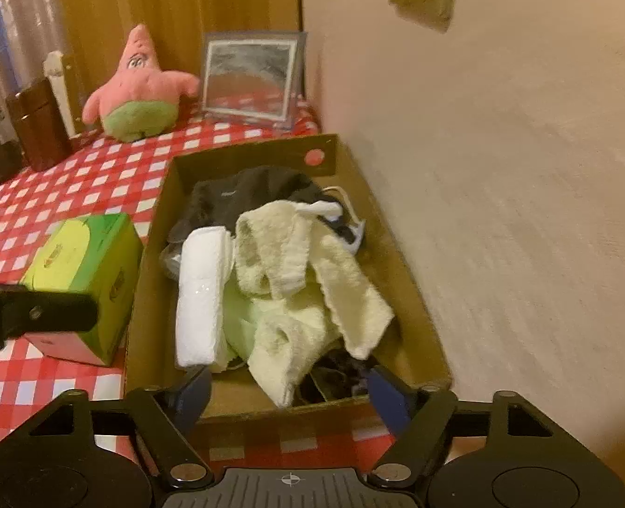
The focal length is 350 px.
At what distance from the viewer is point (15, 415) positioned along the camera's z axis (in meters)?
0.224

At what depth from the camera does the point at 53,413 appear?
0.066 metres

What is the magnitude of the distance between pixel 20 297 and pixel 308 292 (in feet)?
0.613

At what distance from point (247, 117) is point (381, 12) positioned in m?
0.404

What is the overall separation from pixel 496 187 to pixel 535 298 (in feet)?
0.176

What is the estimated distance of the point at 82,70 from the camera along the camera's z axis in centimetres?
58.8

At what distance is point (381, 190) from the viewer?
0.326m

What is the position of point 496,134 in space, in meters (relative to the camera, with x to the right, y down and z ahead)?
(0.085, -0.056, 0.139)

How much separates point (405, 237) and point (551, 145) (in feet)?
0.574

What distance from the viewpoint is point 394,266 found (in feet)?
0.950

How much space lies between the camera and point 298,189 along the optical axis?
0.404m

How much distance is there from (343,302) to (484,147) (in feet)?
0.468

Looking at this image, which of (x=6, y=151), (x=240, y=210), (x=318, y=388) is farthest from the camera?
(x=6, y=151)

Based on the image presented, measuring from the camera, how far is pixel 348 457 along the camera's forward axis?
22.3cm

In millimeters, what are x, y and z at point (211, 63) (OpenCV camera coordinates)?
(-184, -367, 574)

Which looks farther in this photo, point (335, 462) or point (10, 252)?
point (10, 252)

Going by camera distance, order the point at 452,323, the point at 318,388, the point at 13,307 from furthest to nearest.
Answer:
the point at 318,388 → the point at 452,323 → the point at 13,307

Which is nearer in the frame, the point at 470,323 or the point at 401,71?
the point at 470,323

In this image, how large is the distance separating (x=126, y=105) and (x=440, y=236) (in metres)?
0.596

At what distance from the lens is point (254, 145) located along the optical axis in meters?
0.425

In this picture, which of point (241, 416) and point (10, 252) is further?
point (10, 252)

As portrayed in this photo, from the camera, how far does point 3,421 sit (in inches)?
8.51

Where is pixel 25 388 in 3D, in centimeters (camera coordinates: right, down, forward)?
(-29.3, 13.1, 24.8)
